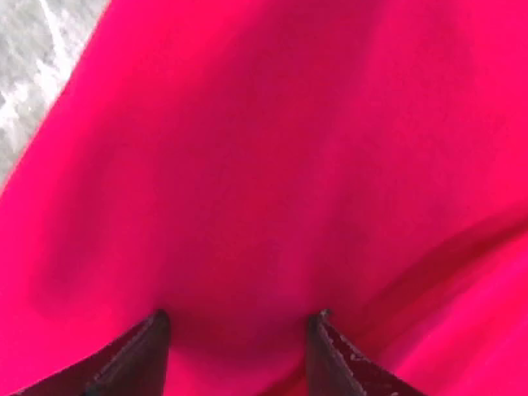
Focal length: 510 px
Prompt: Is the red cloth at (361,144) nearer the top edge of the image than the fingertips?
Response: Yes.

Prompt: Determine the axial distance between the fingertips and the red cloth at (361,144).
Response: 18 mm along the approach axis.

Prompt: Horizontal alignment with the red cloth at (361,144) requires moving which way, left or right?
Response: Right, that's it.

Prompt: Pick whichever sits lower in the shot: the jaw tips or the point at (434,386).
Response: The point at (434,386) is lower in the shot.

